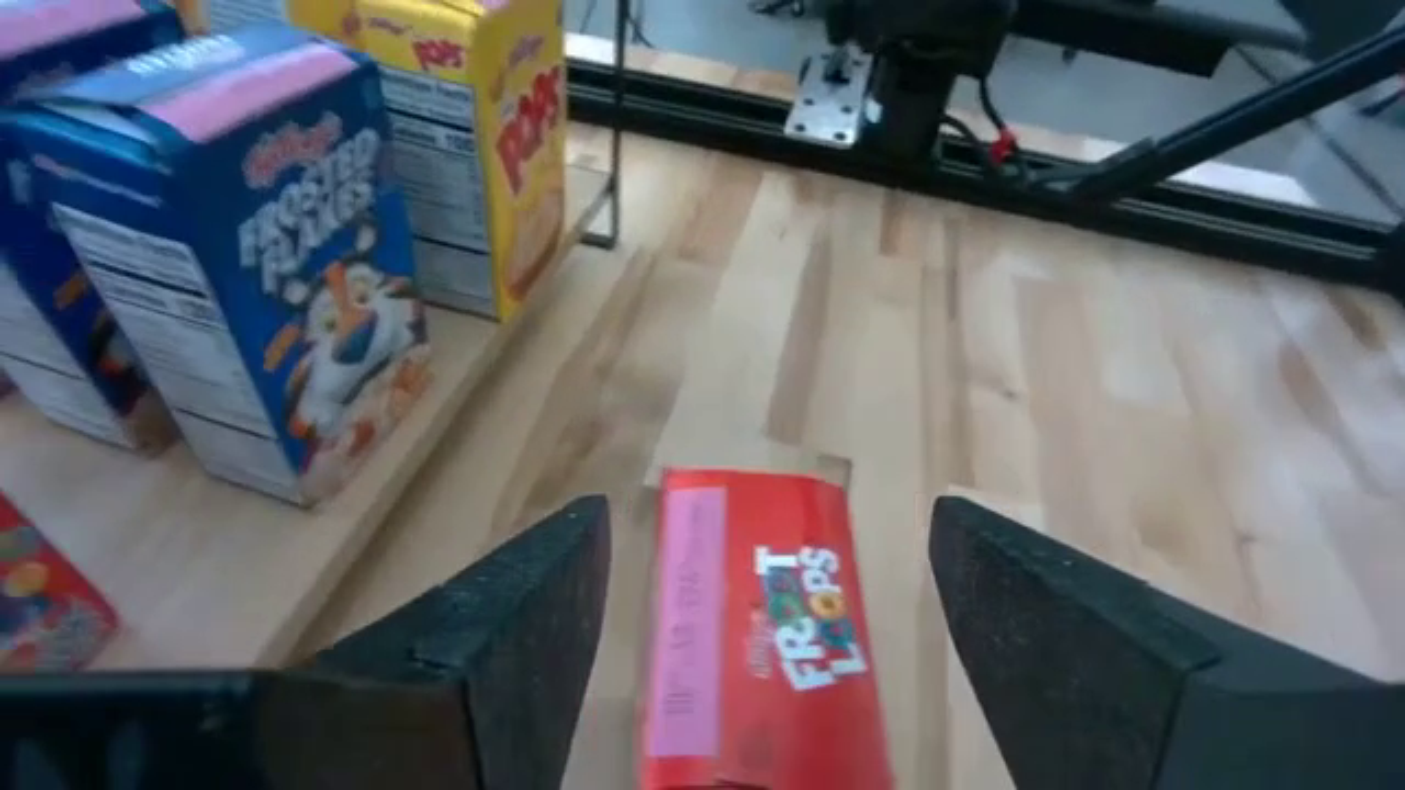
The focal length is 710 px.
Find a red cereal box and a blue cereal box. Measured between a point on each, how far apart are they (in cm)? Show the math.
Red cereal box: pixel (762, 716), depth ≈ 11.8 cm
Blue cereal box: pixel (207, 150), depth ≈ 15.0 cm
Gap across the image ≈ 15.7 cm
Depth gap = 15.0 - 11.8 = 3.2 cm
Distance = sqrt(gap across the image^2 + depth gap^2) = sqrt(15.7^2 + 3.2^2) = 16.0 cm
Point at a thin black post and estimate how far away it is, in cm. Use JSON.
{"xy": [1364, 64], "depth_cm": 42.9}
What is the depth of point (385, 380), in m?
0.237
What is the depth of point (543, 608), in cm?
7.6
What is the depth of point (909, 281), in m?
0.441
